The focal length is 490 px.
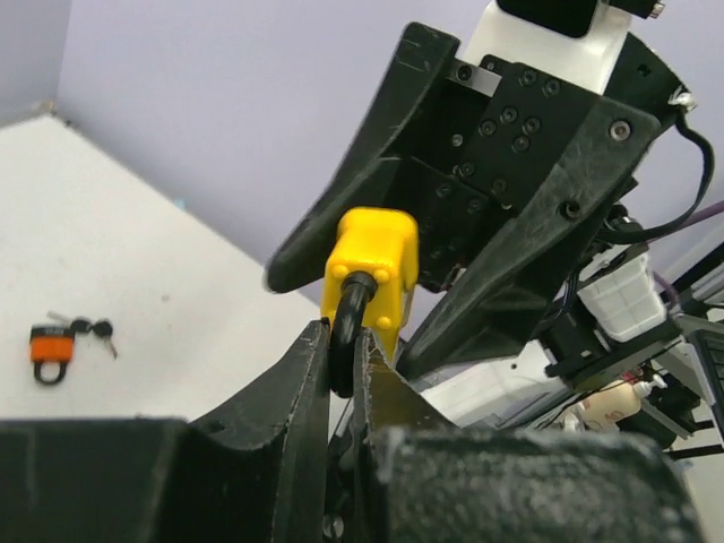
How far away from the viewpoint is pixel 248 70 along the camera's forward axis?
0.754 m

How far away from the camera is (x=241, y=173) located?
2.777 ft

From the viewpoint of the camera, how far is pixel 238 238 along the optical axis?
915 millimetres

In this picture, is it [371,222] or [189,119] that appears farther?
[189,119]

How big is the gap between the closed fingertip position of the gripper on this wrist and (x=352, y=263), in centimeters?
2.2

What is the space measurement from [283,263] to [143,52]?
31.24 inches

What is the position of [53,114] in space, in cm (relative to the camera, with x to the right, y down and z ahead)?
(-56.3, -28.6, 88.6)

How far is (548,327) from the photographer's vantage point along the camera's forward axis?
20.85 inches

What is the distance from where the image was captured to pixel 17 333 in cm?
57.6

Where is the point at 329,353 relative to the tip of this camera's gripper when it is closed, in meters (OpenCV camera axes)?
(-0.003, 0.003, -0.022)

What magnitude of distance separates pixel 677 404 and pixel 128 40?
4.865 feet

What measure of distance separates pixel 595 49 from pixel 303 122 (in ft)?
2.066

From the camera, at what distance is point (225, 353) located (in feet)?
2.331

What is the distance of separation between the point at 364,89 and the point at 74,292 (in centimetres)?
49.2

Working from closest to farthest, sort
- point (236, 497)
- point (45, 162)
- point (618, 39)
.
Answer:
point (236, 497) < point (618, 39) < point (45, 162)

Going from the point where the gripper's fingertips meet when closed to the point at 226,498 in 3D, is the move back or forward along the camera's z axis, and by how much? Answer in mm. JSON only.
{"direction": "back", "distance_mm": 103}

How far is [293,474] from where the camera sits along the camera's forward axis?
64 millimetres

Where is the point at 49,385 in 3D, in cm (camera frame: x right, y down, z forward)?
(-36.0, 13.1, 55.6)

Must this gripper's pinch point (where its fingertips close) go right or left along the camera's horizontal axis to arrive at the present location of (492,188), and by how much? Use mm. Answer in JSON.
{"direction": "right", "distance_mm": 57}

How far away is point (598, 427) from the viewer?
108.9cm

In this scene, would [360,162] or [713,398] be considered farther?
[713,398]

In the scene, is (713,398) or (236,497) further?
(713,398)

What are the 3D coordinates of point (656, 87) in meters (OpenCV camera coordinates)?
(0.138, -0.086, 0.229)

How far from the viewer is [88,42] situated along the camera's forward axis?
811 mm

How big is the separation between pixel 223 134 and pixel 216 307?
0.292 meters

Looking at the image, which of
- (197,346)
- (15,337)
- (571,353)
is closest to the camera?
(571,353)

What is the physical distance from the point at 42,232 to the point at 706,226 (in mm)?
960
